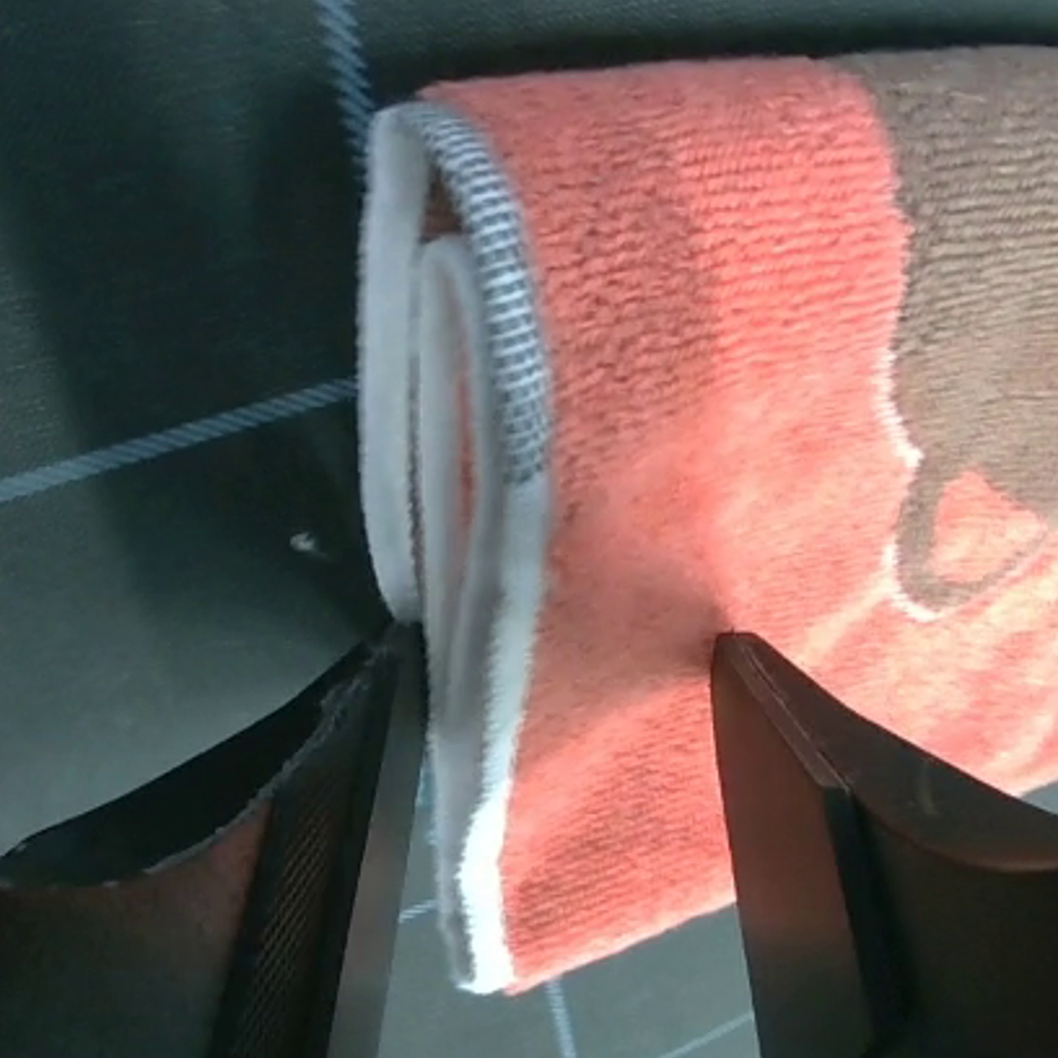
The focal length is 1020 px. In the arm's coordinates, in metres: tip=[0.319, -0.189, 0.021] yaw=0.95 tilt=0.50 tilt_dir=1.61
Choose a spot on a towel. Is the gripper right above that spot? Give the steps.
Towel: pixel (794, 281)
Going straight down, the gripper lands at: (565, 643)
Gap right in the image ~ 0.018 m
Gap up in the image ~ 0.059 m
Image right, in the arm's axes = (cos(yaw), sin(yaw)) = (cos(0.95), sin(0.95)) = (0.582, 0.813)
Image up, in the arm's axes = (-sin(yaw), cos(yaw)) = (-0.813, 0.582)
Move = gap right * image right + gap up * image up = 0.018 * (0.582, 0.813) + 0.059 * (-0.813, 0.582) = (-0.037, 0.049) m
Target = tip + move = (0.319, -0.189) + (-0.037, 0.049) = (0.282, -0.140) m
Length of the move = sqrt((-0.037)**2 + 0.049**2) = 0.061 m
Lined up (within 0.02 m)? 0.061 >= 0.02, so no
